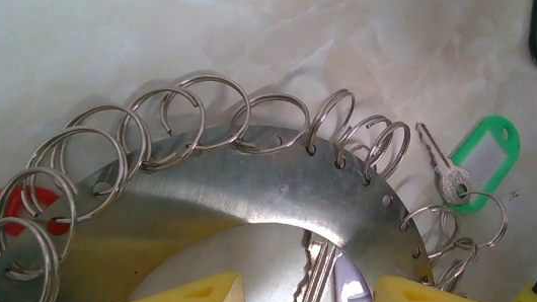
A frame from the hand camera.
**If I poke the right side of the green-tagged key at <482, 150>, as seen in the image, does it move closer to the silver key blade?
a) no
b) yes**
b) yes

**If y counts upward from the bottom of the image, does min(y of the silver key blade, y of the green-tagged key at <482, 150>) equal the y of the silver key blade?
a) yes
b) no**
a) yes

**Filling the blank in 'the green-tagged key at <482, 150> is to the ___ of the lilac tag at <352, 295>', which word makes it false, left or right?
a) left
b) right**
a) left

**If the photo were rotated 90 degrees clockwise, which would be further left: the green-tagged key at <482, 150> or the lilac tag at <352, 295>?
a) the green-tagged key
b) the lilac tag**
b) the lilac tag

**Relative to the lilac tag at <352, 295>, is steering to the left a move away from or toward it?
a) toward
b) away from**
b) away from

